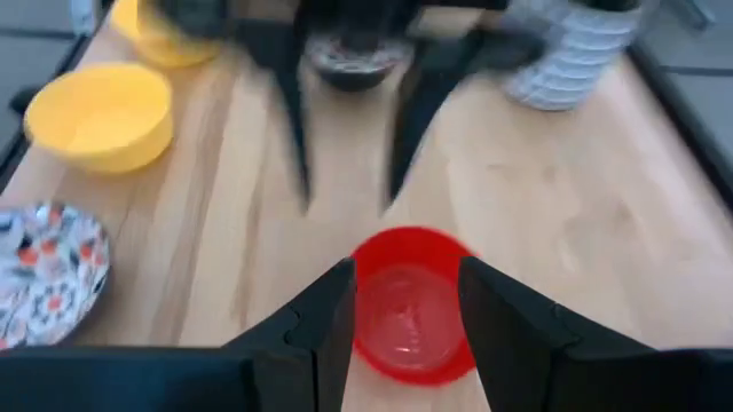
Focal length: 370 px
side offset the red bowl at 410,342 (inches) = right 0.8
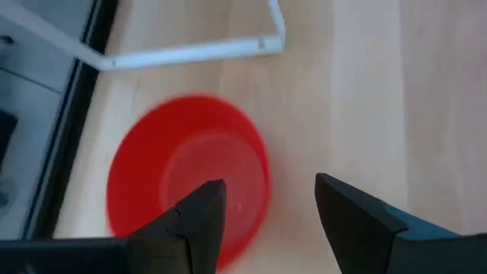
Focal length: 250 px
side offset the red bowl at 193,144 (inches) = left 2.1
